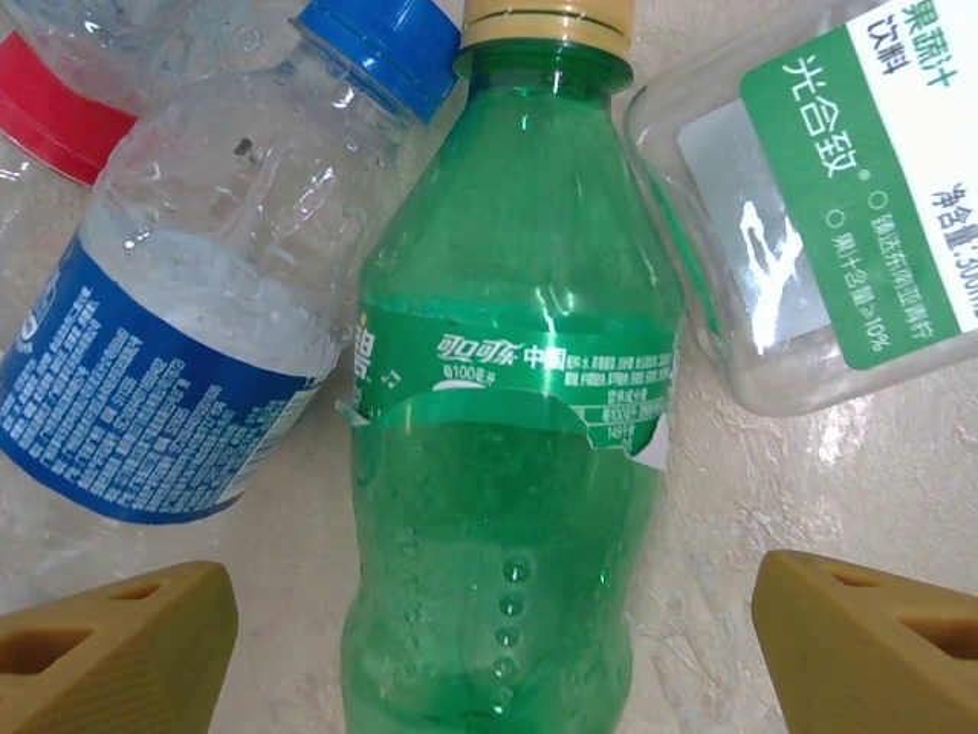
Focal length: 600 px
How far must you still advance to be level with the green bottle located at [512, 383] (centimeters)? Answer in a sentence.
Along the gripper's pointing direction, the green bottle located at [512, 383] lies ahead of the fingertips by 0.9cm.
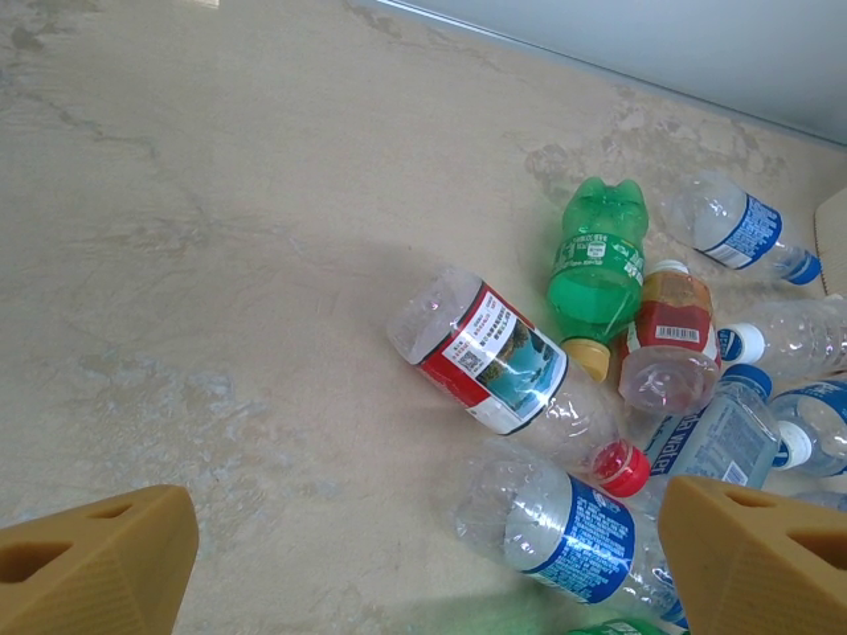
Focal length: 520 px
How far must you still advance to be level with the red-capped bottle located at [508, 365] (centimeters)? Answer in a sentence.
Along the gripper's pointing direction, the red-capped bottle located at [508, 365] lies ahead of the fingertips by 16.1cm.
